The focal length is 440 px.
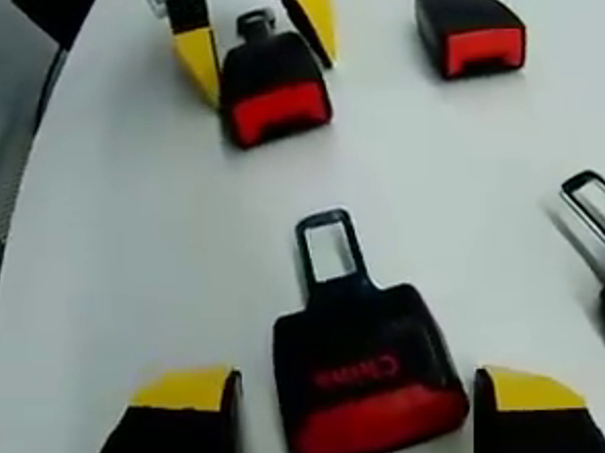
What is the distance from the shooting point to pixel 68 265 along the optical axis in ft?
0.64

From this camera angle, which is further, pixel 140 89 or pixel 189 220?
pixel 140 89

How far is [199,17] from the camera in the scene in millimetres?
215

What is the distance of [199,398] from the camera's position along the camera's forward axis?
0.10 m

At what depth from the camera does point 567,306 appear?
13.2 cm

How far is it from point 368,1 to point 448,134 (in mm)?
167

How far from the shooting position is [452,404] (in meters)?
0.11

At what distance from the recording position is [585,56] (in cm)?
21.2

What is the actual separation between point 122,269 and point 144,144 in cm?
8.7

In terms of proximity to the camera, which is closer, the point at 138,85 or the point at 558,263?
the point at 558,263

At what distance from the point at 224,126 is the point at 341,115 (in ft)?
0.21

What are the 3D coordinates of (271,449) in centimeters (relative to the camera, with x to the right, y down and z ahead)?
(-1.1, 7.2, 12.7)

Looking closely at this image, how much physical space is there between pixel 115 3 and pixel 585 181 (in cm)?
51.9

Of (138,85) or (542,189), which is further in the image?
(138,85)

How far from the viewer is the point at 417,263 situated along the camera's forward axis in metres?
0.16

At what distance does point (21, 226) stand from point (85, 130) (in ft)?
0.27

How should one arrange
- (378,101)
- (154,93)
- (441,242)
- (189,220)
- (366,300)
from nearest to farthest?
1. (366,300)
2. (441,242)
3. (189,220)
4. (378,101)
5. (154,93)

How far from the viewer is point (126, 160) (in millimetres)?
234

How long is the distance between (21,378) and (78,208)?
0.10 meters

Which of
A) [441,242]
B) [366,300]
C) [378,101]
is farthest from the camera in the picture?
[378,101]

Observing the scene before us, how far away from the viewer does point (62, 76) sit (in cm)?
34.1

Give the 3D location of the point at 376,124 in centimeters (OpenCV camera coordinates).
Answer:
(3.6, -5.1, 20.9)

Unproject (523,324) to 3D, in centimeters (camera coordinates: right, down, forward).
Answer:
(7.5, 3.5, 13.3)
